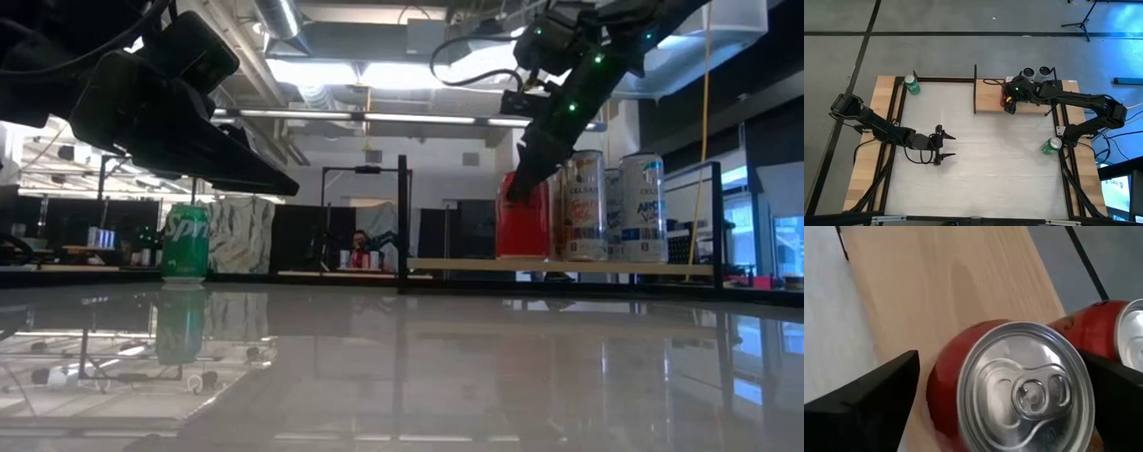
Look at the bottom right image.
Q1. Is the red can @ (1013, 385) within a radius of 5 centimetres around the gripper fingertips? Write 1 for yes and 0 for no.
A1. 1

